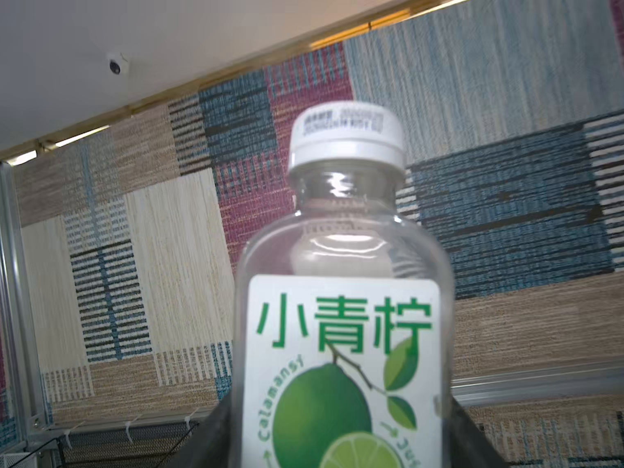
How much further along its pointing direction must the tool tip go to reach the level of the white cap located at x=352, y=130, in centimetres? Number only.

2.4

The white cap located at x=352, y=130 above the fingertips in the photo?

yes

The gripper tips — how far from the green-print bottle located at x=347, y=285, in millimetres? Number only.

46

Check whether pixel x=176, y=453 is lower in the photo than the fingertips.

yes

